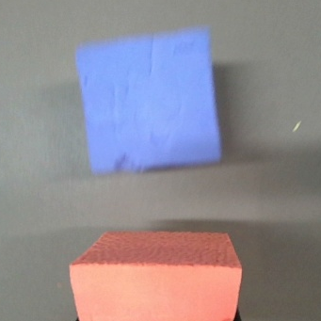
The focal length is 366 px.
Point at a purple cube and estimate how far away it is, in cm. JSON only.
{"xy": [149, 99], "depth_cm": 16.7}
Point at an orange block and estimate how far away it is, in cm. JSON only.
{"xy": [156, 292], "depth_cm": 11.9}
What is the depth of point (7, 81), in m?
0.227
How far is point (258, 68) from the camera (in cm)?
21.7
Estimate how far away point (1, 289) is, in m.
0.244
